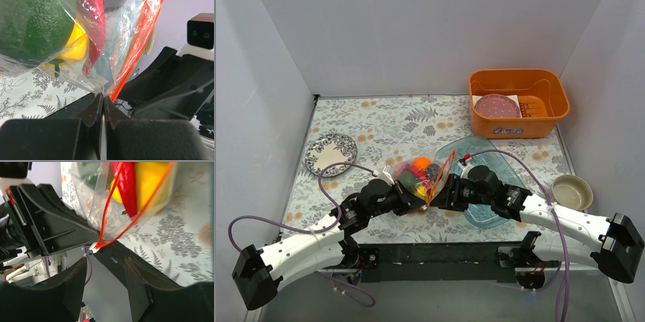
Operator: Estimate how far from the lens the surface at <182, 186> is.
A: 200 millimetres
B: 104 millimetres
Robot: A
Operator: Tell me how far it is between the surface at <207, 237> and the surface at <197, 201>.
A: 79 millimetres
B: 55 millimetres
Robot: B
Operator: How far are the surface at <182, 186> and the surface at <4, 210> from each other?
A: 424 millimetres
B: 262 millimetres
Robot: B
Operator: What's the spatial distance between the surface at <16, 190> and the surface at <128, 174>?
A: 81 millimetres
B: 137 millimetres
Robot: B
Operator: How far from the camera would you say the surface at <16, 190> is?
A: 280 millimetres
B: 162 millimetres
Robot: B
